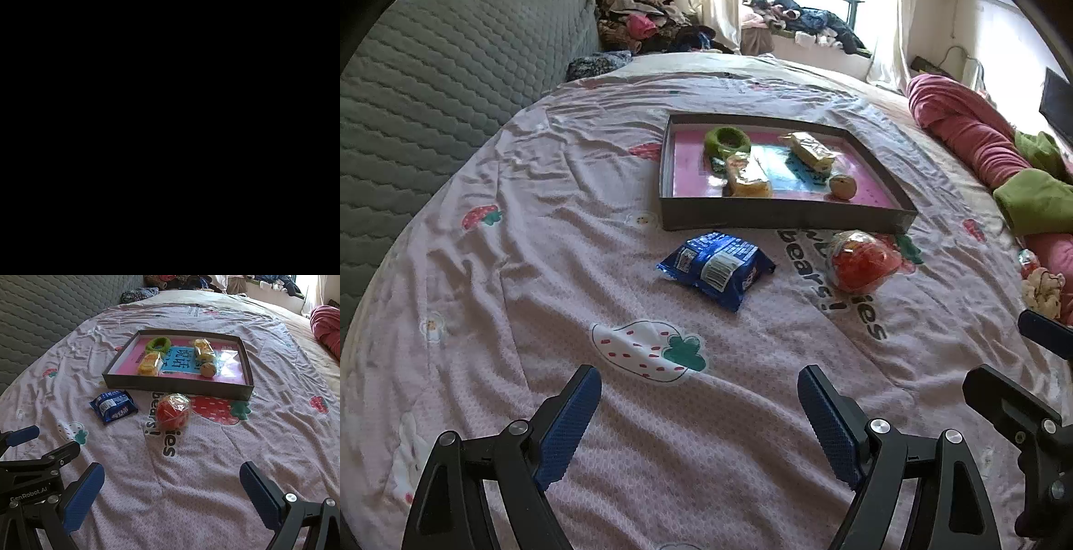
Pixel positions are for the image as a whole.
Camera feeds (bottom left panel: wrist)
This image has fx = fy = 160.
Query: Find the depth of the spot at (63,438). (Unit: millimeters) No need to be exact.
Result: 238 mm.
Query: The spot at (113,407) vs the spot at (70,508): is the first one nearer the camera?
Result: No.
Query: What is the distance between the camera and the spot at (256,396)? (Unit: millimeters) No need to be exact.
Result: 295 mm.
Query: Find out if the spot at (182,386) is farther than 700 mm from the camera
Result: No.
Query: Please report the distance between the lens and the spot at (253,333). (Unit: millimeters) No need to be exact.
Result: 455 mm.
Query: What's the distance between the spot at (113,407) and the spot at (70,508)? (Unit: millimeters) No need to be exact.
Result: 218 mm.
